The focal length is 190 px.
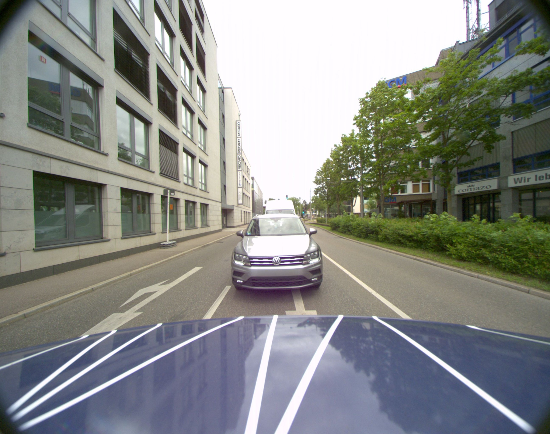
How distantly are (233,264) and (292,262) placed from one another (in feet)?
3.87

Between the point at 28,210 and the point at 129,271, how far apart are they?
9.10 ft

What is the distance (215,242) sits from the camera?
13.2m

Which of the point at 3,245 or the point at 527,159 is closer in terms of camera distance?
the point at 3,245

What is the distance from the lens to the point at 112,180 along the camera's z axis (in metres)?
7.24

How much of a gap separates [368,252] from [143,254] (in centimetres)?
1045

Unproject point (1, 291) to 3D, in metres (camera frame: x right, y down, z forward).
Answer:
(-6.09, 1.59, 4.28)

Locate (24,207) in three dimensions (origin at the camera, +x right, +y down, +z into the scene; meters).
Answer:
(-6.11, -0.29, 4.70)

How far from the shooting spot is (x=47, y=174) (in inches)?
204

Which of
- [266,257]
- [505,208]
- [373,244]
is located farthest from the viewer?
[505,208]

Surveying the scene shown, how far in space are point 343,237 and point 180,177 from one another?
12.2 metres

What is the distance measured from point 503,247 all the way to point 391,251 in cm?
389

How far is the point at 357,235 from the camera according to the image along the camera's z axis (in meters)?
13.1

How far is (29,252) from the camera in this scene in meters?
4.78

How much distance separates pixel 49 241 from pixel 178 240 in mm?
6669

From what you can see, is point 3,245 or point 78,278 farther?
point 78,278

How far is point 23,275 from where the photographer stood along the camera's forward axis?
4657 millimetres

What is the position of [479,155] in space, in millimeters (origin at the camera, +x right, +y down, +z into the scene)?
(15341, -4820, 14552)

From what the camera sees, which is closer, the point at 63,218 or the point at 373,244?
the point at 63,218

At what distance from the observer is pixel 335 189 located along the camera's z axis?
110 ft

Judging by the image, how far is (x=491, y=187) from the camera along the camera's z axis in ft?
44.5

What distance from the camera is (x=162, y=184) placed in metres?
10.5

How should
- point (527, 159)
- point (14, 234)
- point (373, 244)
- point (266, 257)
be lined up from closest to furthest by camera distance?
point (266, 257)
point (14, 234)
point (373, 244)
point (527, 159)
